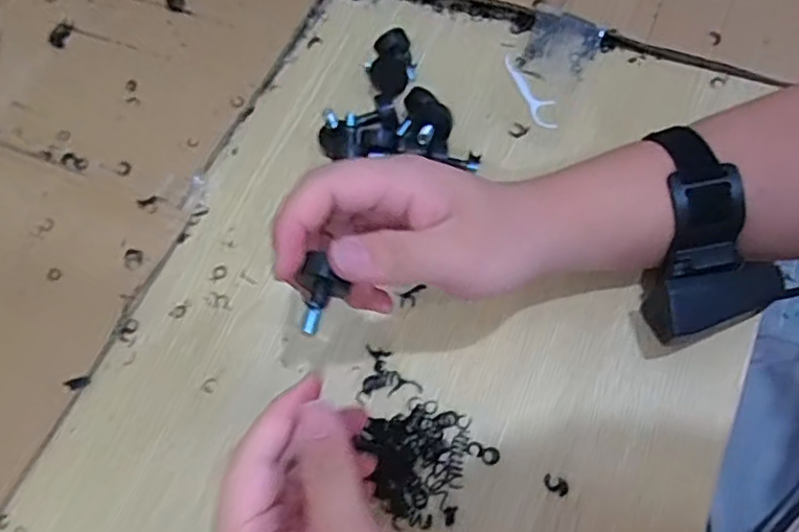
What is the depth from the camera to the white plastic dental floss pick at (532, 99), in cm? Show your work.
Opposite edges: (514, 58), (550, 129)
True size across the line of sight ≈ 5.4 cm
Apparent size = √((550 − 514)² + (129 − 58)²) = 80 px
Focal length ≈ 640 px
Distance = focal length × true size ÷ apparent size = 640 × 5.4 ÷ 80 = 43.2 cm
